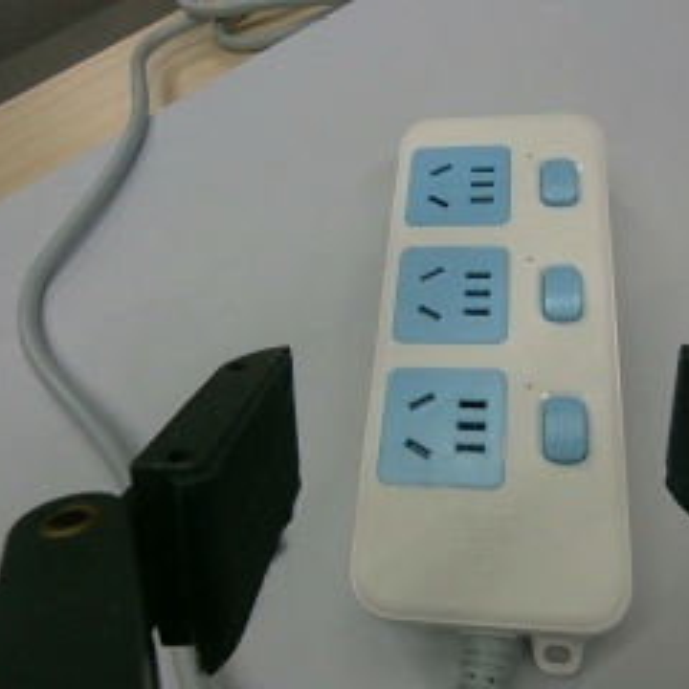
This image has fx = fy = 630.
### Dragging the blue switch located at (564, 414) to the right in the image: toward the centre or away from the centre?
away from the centre

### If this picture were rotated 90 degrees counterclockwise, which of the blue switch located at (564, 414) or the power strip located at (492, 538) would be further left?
the blue switch

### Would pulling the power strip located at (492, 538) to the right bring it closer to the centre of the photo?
no

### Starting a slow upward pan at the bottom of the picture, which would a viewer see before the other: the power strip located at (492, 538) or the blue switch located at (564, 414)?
the power strip

